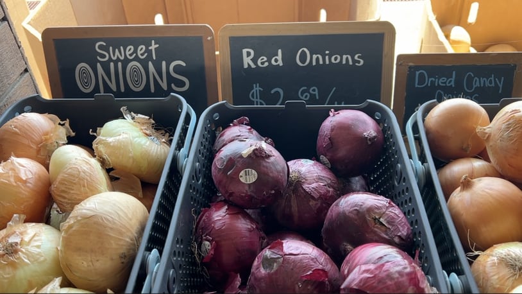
In reality, the yellow onion at <133, 146> is 9.0 cm wide.
The longest visible dimension of the wooden sign frame at <131, 33> is 23.8 cm.
Judging from the image, the black chalkboard sign at <133, 61> is about 23.5 cm long.
When the basket handle at <413, 152> and the wooden sign frame at <131, 33> are compared by camera distance, the farther is the wooden sign frame.
In the depth comparison of the black chalkboard sign at <133, 61> and the red onion at <364, 224>, the closer one is the red onion.
The estimated depth of the yellow onion at <133, 146> from the camera is 72.5 cm.
